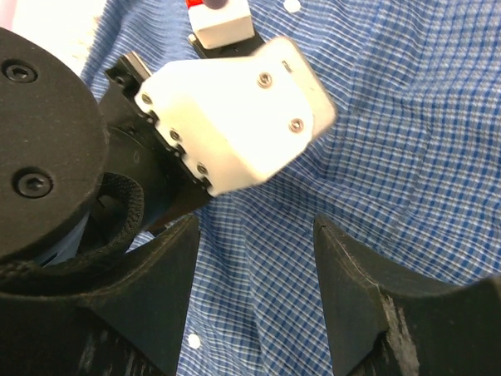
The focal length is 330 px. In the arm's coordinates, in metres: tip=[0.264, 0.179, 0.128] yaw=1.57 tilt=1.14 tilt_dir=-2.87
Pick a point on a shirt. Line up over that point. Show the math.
Shirt: at (415, 103)
Going straight down, the gripper lands at: (333, 230)
Offset right in the picture ≈ 0.064 m
Offset up in the picture ≈ 0.081 m
Picture right, in the arm's axes = (cos(yaw), sin(yaw)) = (cos(1.57), sin(1.57)) = (0.001, 1.000)
Picture up, in the arm's axes = (-sin(yaw), cos(yaw)) = (-1.000, 0.001)
Move = offset right × picture right + offset up × picture up = 0.064 × (0.001, 1.000) + 0.081 × (-1.000, 0.001) = (-0.081, 0.064) m
Goal = tip + move = (0.264, 0.179) + (-0.081, 0.064) = (0.183, 0.243) m
Distance to move = √((-0.081)² + 0.064²) = 0.103 m
Lined up to begin with (within 0.02 m)? 0.103 ≥ 0.02, so no
